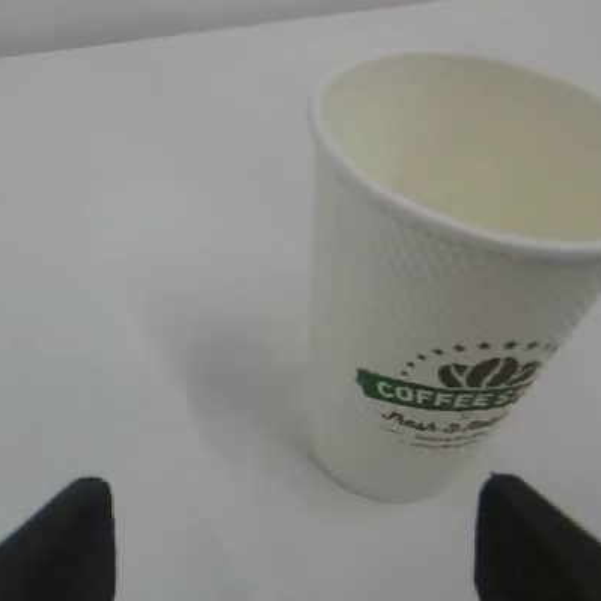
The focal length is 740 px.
**If you push the paper cup located at (488, 192) toward the centre of the photo, on which side of it are you, left or right?**
right

**A puck slides from the paper cup located at (488, 192) horizontally toward the left border of the image. Will it go over the image's central vertical line?**
yes

